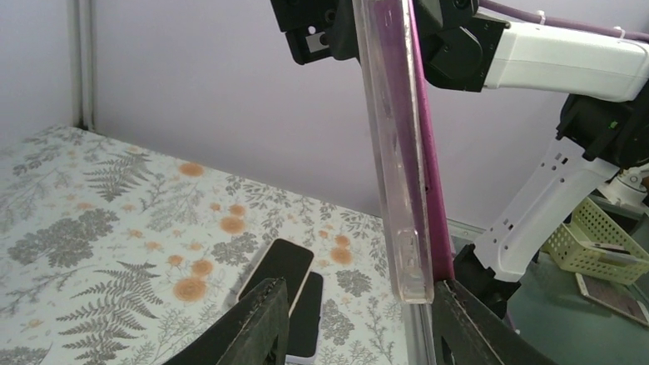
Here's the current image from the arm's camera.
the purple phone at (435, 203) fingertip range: 3 centimetres
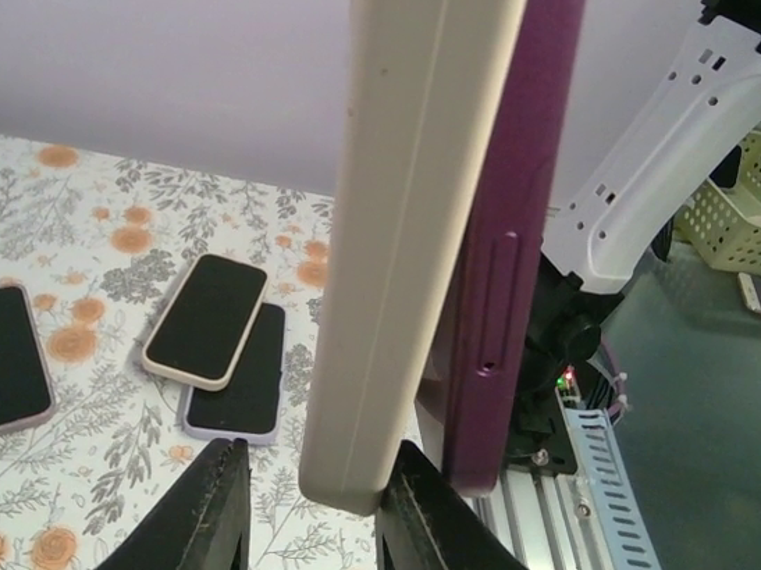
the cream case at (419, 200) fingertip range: 6 centimetres
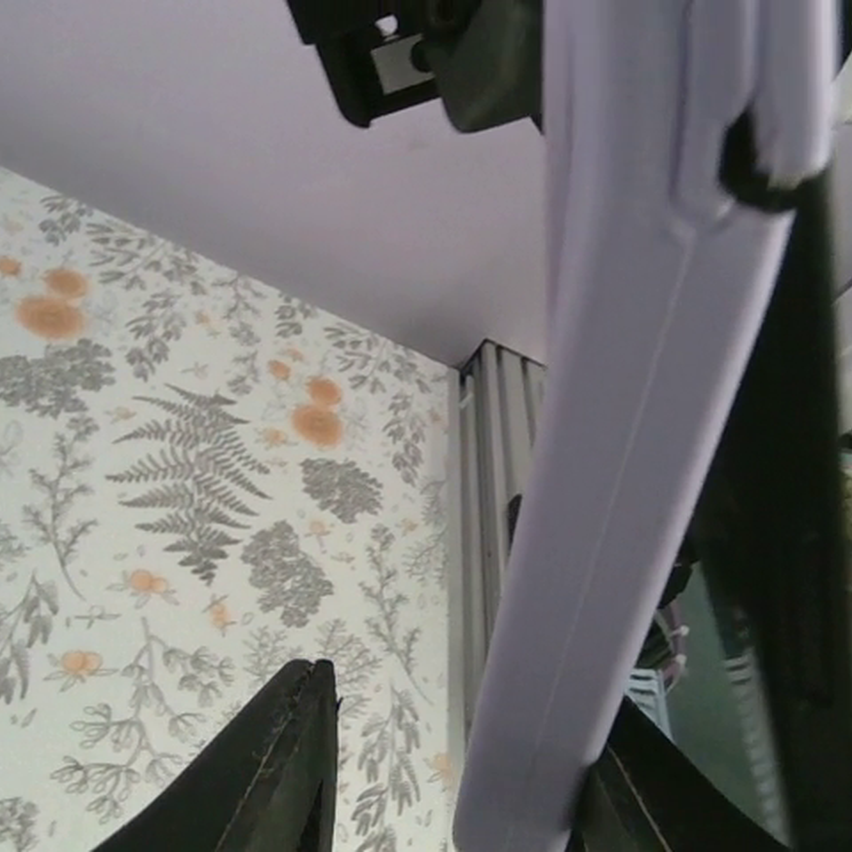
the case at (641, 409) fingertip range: 6 centimetres
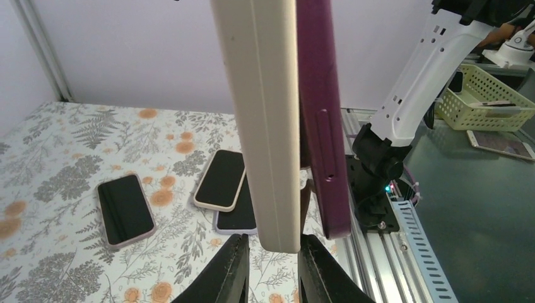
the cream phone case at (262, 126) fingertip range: 6 centimetres
